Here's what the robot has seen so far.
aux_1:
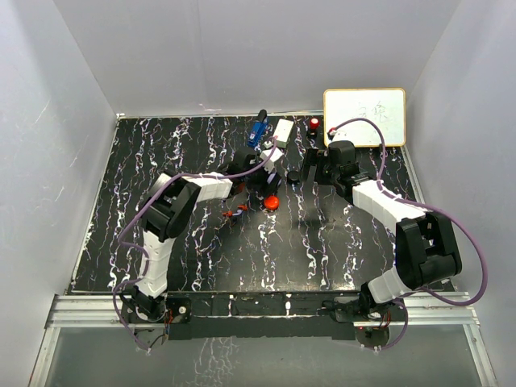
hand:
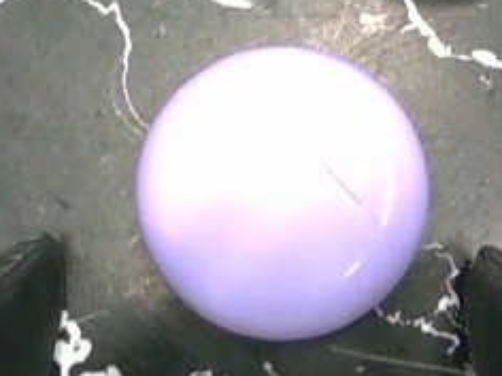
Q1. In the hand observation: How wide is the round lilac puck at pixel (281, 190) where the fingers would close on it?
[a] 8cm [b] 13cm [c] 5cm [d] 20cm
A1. c

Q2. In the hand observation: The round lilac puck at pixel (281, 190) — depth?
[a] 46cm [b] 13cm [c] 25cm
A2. b

